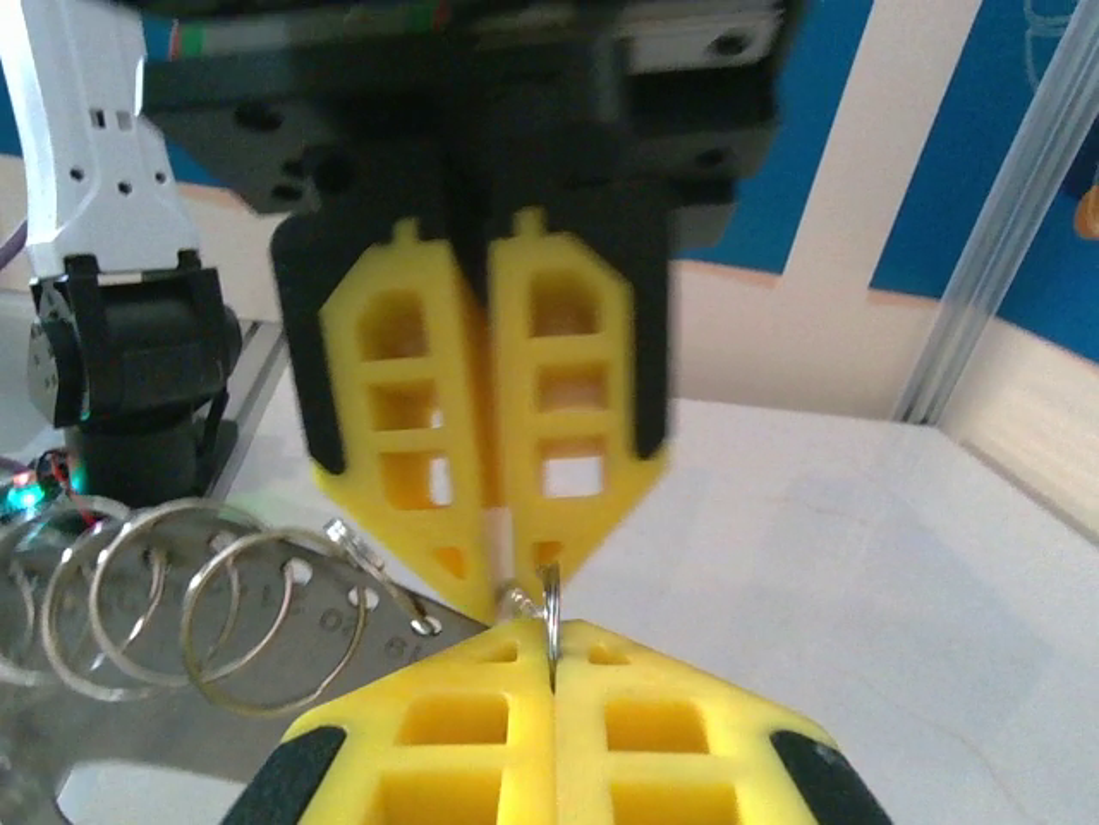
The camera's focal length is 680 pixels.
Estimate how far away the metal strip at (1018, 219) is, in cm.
69.2
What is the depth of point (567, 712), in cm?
6.7
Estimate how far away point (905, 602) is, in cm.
45.6
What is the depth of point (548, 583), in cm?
10.3
